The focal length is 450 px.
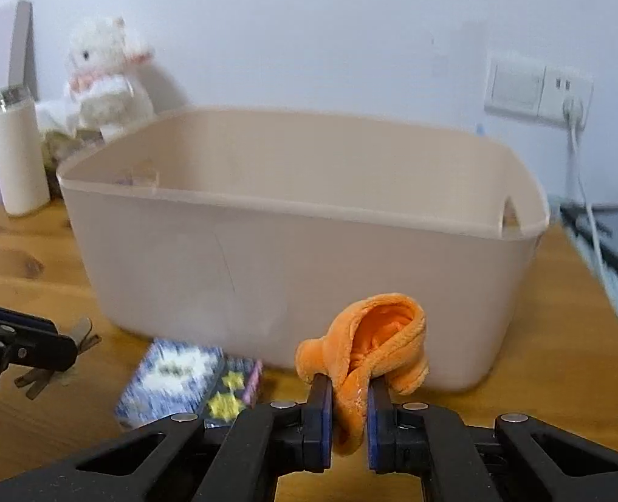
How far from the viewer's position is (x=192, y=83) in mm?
685

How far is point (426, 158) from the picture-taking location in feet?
1.23

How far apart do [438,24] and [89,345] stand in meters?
0.60

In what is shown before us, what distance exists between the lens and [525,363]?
28.3 cm

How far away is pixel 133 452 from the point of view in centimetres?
8.0

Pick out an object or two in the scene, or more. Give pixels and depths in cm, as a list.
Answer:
- orange cloth [371,341]: 14.1 cm
- patterned box [183,384]: 23.9 cm

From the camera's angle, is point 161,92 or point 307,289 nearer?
point 307,289

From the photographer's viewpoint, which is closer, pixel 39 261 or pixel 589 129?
pixel 39 261

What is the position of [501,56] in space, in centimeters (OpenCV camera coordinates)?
(27.9, -29.7, 59.0)

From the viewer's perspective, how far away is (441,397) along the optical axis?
0.846ft

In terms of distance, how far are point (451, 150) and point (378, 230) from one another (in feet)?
0.67

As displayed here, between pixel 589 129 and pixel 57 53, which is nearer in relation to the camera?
pixel 589 129

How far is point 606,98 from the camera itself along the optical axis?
58.4 cm

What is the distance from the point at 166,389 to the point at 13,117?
0.41 m

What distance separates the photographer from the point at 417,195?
0.39 m

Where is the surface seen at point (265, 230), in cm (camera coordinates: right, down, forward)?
(-2.0, -1.0, 21.3)

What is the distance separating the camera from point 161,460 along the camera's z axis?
7.2 cm

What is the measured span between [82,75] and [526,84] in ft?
2.18
